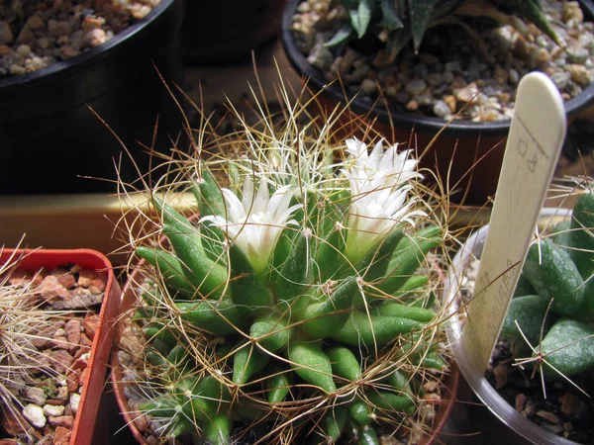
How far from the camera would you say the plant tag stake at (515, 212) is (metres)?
In camera coordinates, the plant tag stake at (515, 212) has a depth of 0.230 metres.
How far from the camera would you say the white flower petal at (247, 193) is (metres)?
In camera coordinates, the white flower petal at (247, 193) has a depth of 0.251 metres.
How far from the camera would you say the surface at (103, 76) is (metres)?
In camera coordinates, the surface at (103, 76) has a depth of 0.332 metres.
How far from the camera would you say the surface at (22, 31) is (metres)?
In camera coordinates, the surface at (22, 31) has a depth of 0.338 metres.
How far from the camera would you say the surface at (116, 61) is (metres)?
In camera coordinates, the surface at (116, 61) has a depth of 0.333 metres.
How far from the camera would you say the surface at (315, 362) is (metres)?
In camera coordinates, the surface at (315, 362) has a depth of 0.241 metres.
